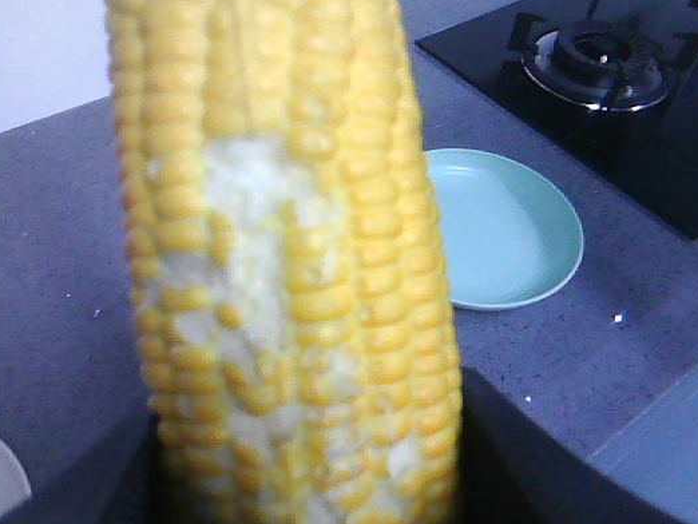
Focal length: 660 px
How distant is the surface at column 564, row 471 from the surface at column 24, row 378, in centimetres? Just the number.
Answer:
50.5
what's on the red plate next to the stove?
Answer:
The plate is light turquoise, and it looks empty.
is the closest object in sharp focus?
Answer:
No, it looks a bit soft and blurry up close.
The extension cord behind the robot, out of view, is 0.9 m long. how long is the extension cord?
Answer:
The extension cord is 0.9 m long.
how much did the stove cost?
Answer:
Can't tell from a photo.
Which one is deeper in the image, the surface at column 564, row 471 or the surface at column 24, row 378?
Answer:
surface at column 24, row 378
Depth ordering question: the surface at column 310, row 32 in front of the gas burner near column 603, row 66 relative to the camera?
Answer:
yes
